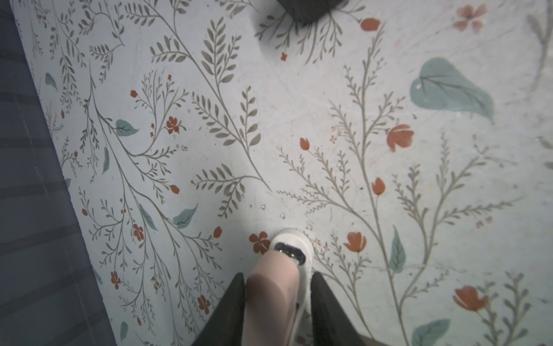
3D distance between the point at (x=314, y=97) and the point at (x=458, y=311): 12.2 cm
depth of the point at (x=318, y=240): 11.6 cm
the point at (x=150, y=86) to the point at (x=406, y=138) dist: 18.2 cm
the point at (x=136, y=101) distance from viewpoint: 16.5 cm
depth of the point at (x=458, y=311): 9.3 cm
